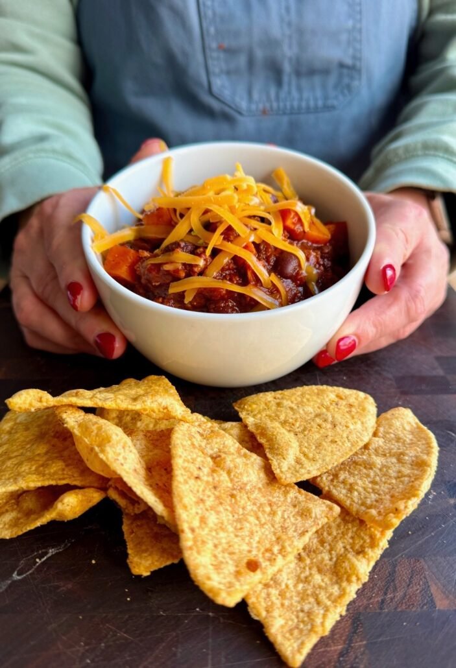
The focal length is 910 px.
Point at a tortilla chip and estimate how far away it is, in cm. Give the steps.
Pixel: (235, 512)
Edges: (181, 423), (271, 575)
Size in the image = √((271 - 181)² + (575 - 423)²) = 177 px
Physical size ≈ 7.2 cm
Depth = focal length · physical size / size in the image = 910 · 7.2 / 177 = 37.0 cm
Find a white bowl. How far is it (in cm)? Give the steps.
Pixel: (234, 333)
Edges: (122, 331), (366, 202)
Size in the image = √((366 - 122)² + (331 - 202)²) = 276 px
Physical size ≈ 12.9 cm
Depth = focal length · physical size / size in the image = 910 · 12.9 / 276 = 42.5 cm
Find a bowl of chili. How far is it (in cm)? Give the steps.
Pixel: (228, 259)
Edges: (87, 261), (370, 254)
Size in the image = √((370 - 87)² + (261 - 254)²) = 283 px
Physical size ≈ 13.2 cm
Depth = focal length · physical size / size in the image = 910 · 13.2 / 283 = 42.4 cm
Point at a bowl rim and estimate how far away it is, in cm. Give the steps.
Pixel: (227, 317)
Edges: (83, 249), (373, 223)
Size in the image = √((373 - 83)² + (249 - 223)²) = 291 px
Physical size ≈ 13.6 cm
Depth = focal length · physical size / size in the image = 910 · 13.6 / 291 = 42.5 cm
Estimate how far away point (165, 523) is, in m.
0.372
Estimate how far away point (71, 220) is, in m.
0.464
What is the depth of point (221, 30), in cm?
53.8
